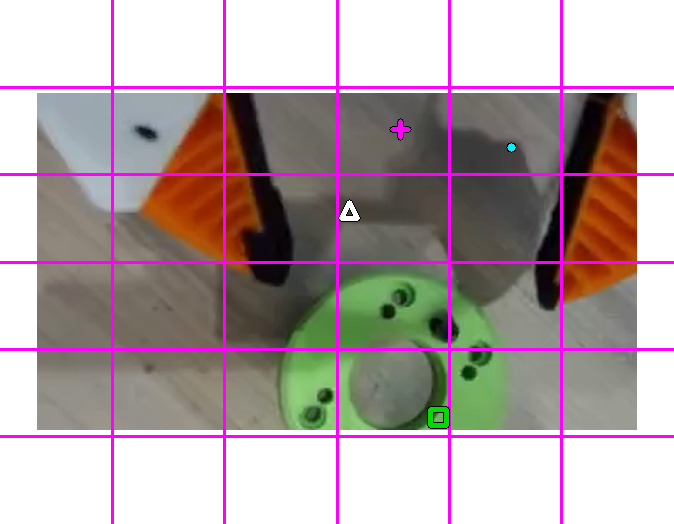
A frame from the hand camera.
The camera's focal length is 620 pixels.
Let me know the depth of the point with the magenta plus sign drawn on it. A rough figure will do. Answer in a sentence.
The camera sees the point with the magenta plus sign drawn on it at a depth of 266 millimeters.

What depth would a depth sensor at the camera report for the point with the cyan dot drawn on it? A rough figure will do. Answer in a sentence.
Measured from the camera, the point with the cyan dot drawn on it is 267 millimeters away.

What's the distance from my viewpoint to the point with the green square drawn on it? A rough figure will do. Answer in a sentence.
From the lens, the point with the green square drawn on it is about 229 millimeters away.

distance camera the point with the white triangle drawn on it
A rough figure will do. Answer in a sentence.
The estimated depth of the point with the white triangle drawn on it from the camera is 260 millimeters.

